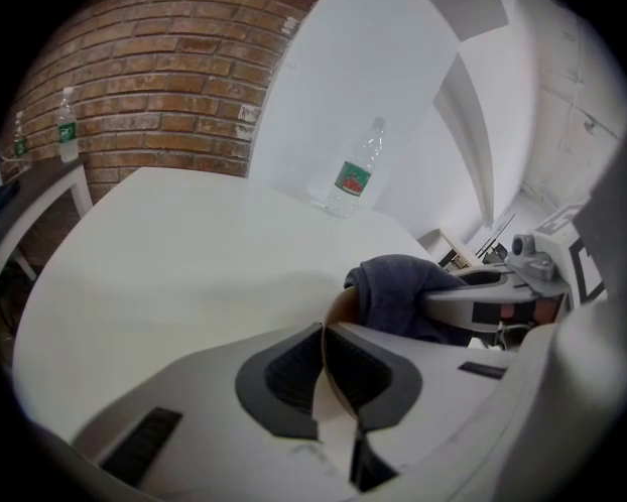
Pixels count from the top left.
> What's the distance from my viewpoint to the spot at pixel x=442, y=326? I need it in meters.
0.101
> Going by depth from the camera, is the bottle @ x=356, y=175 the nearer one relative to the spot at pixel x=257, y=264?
No
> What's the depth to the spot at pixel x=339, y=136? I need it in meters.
0.299
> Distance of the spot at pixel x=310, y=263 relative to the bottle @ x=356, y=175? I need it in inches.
7.8
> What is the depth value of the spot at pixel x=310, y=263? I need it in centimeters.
19.6
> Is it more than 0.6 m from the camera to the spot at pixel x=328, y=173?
No
